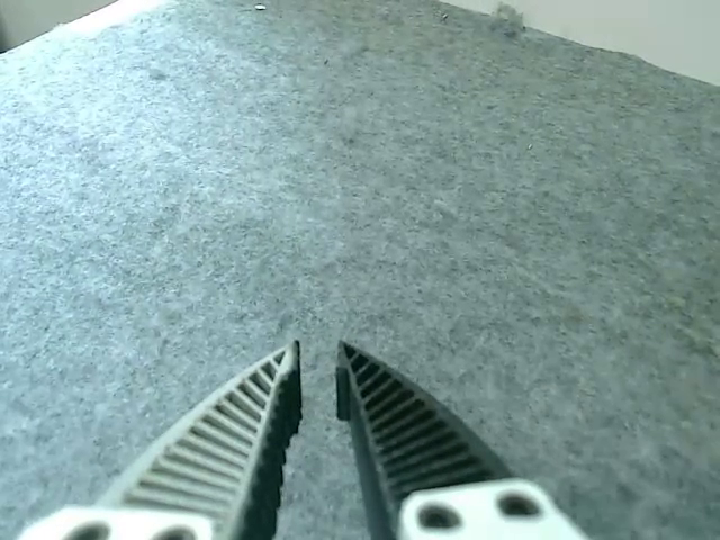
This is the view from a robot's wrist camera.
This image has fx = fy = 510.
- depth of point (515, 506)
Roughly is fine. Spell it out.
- Eight centimetres.
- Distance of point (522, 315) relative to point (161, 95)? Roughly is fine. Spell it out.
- Twenty-three centimetres.
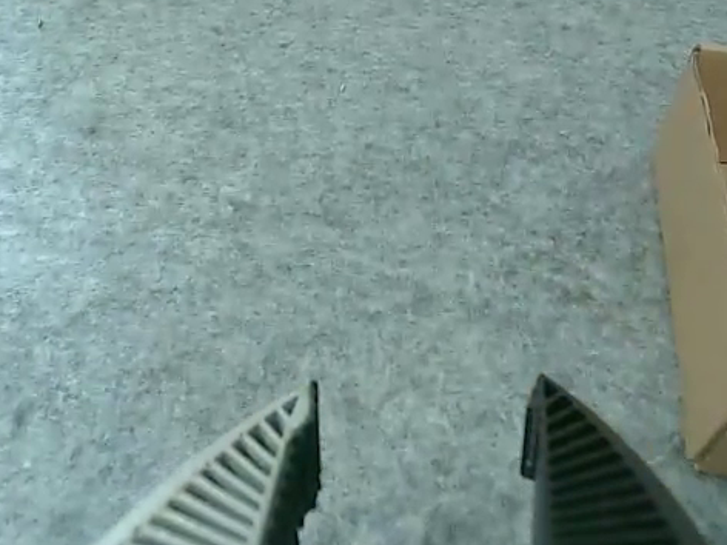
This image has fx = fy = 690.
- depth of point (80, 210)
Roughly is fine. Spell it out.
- Twenty-seven centimetres.
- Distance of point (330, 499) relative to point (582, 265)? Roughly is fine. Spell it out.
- Thirteen centimetres.
